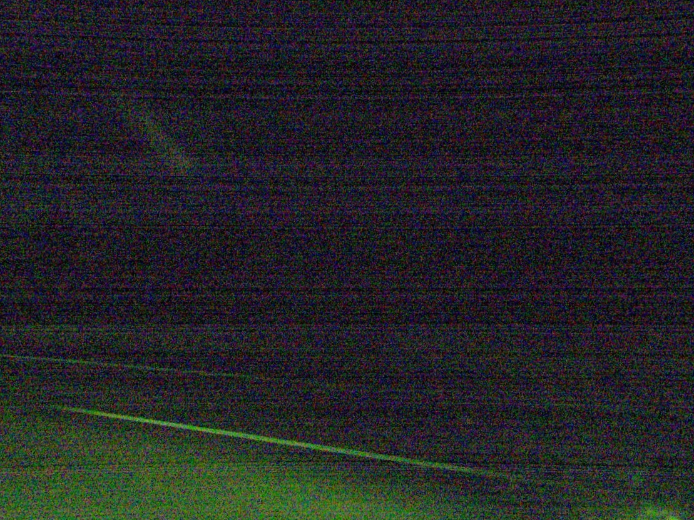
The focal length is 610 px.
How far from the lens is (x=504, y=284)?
130 feet

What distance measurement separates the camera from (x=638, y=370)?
1178cm

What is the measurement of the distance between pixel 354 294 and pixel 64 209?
30666 millimetres

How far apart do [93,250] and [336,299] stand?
837 inches

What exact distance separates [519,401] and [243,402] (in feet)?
13.3

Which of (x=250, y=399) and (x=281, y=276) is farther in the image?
(x=281, y=276)

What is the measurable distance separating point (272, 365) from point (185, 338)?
604cm

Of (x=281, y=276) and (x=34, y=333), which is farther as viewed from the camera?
(x=281, y=276)

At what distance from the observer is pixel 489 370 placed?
509 inches

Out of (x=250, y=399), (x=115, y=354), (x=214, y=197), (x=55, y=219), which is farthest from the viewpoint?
(x=55, y=219)

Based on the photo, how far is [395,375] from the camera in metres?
12.0

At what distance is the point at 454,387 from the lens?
411 inches

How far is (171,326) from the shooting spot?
19.8 metres

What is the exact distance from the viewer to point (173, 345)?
18017 millimetres

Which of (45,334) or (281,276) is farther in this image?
(281,276)

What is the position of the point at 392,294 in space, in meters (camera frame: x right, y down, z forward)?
(2.83, 2.09, 38.63)

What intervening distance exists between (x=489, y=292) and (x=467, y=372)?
26.6 m

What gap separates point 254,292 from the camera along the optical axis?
4137 centimetres

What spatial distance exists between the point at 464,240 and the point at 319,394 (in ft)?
115

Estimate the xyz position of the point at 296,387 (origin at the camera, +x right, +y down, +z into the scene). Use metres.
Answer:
(-0.86, 2.10, 10.38)

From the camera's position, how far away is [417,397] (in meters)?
9.27

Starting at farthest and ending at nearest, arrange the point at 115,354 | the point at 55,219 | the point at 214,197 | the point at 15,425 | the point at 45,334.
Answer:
the point at 55,219
the point at 214,197
the point at 45,334
the point at 115,354
the point at 15,425

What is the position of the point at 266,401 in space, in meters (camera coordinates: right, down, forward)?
(-1.17, 1.99, 8.84)
